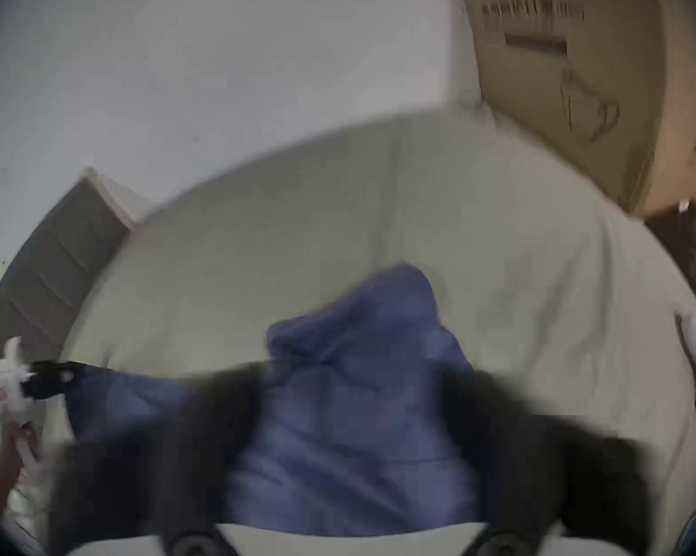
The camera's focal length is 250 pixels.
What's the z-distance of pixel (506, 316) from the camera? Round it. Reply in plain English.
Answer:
20 centimeters.
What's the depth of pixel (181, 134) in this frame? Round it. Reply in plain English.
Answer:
Looks like 63 centimeters.
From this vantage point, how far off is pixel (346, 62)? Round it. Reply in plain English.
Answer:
It's 51 centimeters away.
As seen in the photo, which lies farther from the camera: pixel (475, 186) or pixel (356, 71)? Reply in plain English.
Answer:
Probably pixel (356, 71).
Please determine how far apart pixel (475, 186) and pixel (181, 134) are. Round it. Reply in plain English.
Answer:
Close to 89 centimeters.
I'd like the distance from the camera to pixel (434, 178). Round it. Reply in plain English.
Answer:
36 centimeters from the camera.
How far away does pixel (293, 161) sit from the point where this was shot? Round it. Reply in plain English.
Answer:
Depth: 57 centimeters.
